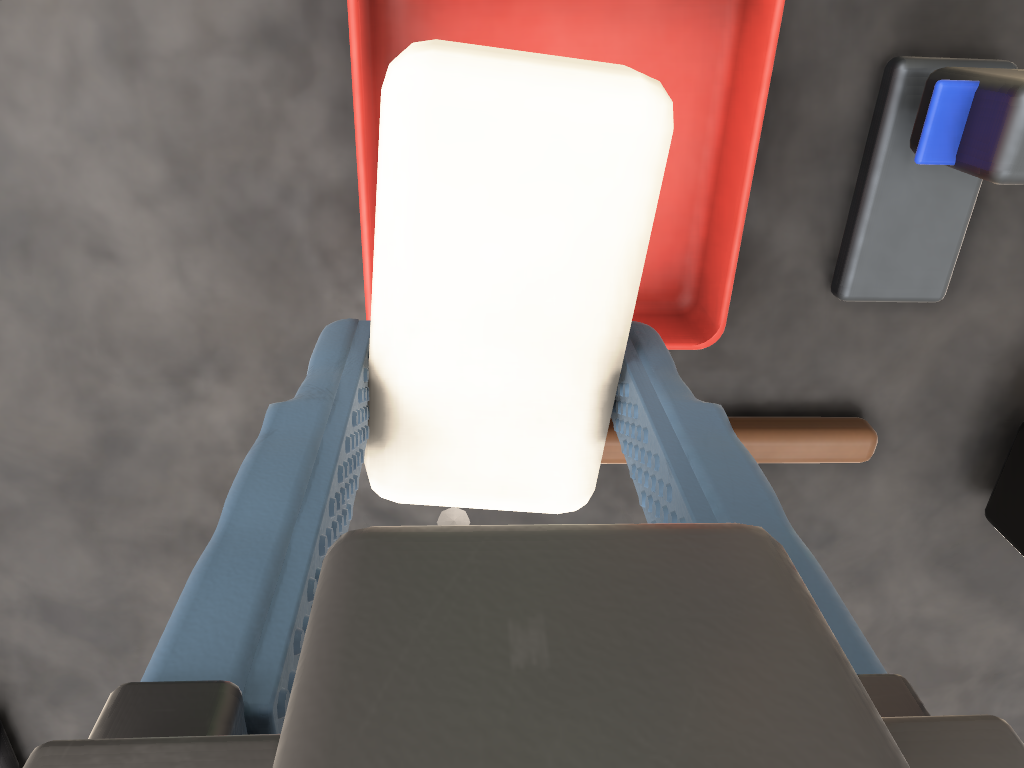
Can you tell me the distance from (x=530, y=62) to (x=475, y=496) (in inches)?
3.25

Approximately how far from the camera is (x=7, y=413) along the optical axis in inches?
12.23

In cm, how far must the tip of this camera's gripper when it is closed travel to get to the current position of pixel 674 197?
14.6

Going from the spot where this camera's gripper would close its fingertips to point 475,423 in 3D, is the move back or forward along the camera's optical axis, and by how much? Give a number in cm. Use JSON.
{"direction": "back", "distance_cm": 2.3}

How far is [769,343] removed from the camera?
0.316 meters

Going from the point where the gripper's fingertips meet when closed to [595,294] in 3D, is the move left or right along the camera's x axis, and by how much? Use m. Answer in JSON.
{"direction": "right", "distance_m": 0.020}

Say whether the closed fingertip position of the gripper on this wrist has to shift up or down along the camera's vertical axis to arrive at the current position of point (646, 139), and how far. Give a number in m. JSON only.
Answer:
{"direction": "up", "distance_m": 0.033}

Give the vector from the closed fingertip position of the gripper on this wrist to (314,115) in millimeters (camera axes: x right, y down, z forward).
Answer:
(-65, -88, 95)

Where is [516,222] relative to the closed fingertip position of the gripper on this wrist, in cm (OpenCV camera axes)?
(0.5, -2.1, -4.1)

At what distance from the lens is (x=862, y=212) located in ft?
0.921

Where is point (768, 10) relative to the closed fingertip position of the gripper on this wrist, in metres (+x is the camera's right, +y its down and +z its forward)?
(0.083, -0.108, 0.060)

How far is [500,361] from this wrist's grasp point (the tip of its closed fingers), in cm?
3.0

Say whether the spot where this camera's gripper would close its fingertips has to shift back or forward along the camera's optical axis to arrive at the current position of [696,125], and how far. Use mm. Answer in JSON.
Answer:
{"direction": "forward", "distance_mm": 101}

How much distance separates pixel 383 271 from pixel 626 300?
44 mm

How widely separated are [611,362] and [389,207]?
50mm

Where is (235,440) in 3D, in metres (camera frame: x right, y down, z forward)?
(-0.120, 0.024, 0.323)

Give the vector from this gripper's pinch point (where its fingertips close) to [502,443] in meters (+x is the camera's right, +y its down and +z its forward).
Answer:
(0.003, 0.018, -0.021)

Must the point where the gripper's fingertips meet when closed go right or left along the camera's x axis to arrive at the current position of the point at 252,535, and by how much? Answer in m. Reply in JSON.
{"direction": "left", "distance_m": 0.029}

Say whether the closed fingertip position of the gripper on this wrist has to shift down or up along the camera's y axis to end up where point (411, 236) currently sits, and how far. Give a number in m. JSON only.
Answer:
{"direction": "up", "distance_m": 0.018}

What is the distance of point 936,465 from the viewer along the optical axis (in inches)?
13.84
